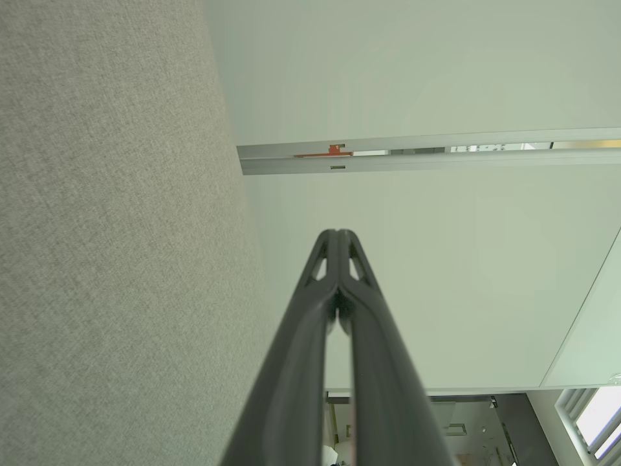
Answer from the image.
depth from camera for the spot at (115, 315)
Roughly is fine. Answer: About 20 cm
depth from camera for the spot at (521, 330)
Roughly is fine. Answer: About 100 cm
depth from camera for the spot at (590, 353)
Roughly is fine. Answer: About 102 cm
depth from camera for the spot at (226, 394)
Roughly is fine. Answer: About 35 cm
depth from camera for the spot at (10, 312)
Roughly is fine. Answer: About 14 cm
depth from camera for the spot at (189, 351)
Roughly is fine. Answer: About 28 cm
